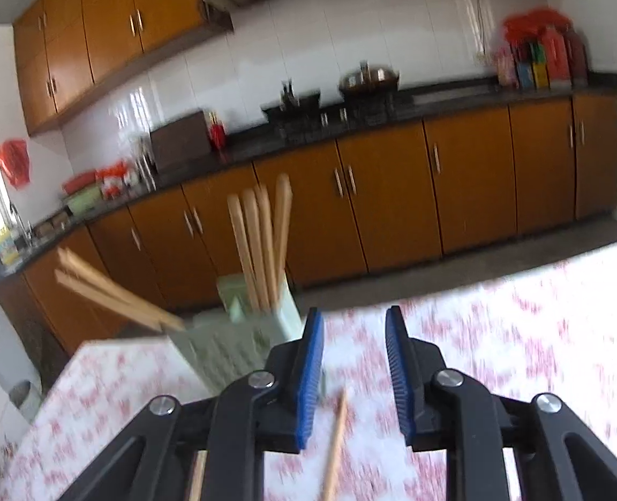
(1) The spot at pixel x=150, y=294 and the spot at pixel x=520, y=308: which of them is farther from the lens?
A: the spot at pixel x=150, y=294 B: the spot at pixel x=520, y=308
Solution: A
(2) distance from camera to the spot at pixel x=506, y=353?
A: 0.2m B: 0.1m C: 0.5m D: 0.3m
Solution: D
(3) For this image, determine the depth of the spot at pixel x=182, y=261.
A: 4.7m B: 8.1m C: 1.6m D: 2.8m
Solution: C
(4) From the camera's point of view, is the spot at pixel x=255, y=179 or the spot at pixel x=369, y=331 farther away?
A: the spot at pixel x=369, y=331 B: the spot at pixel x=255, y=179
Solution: B
